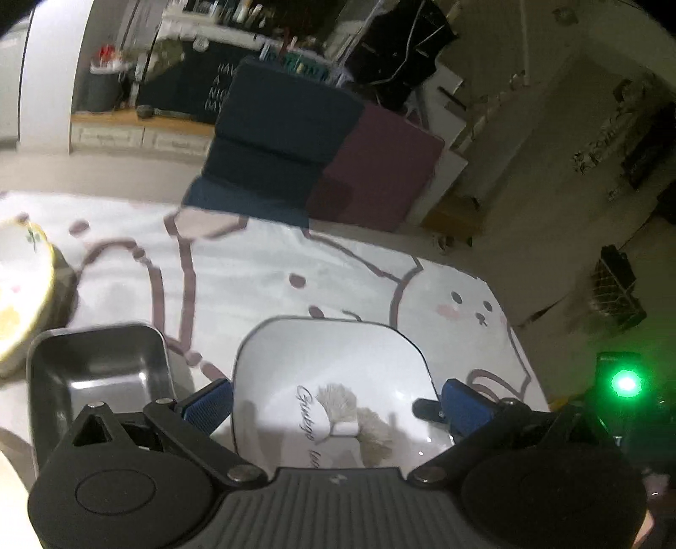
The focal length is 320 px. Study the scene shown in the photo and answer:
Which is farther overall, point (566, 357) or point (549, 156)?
point (549, 156)

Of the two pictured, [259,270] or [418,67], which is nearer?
[259,270]

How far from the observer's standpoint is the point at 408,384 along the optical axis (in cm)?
29.6

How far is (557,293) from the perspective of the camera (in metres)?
2.012

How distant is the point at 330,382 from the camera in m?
0.291

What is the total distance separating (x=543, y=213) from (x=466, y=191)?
2.852 ft

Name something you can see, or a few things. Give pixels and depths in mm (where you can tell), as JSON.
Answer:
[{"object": "green light", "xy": [625, 384]}, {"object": "yellow-rimmed flowered bowl", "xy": [21, 296]}, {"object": "dark blue seat", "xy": [279, 148], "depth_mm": 868}, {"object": "square metal tray", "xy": [102, 380], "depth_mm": 188}, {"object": "cartoon tablecloth", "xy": [254, 275], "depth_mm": 326}, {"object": "white square bowl", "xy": [334, 372], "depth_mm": 300}]

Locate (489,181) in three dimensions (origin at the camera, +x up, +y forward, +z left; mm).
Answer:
(1258, 2679, -1500)

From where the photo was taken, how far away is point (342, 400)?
0.285 metres

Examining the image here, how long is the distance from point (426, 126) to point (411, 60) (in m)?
0.510

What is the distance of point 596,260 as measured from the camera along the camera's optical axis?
1.694 metres

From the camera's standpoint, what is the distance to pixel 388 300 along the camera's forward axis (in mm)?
403

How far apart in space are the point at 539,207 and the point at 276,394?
2.772m

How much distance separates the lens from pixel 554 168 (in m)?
2.019

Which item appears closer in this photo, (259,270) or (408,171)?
(259,270)

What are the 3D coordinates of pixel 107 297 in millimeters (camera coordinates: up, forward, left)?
(10, 228, 205)

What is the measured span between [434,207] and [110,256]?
2.528 m

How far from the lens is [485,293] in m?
0.559
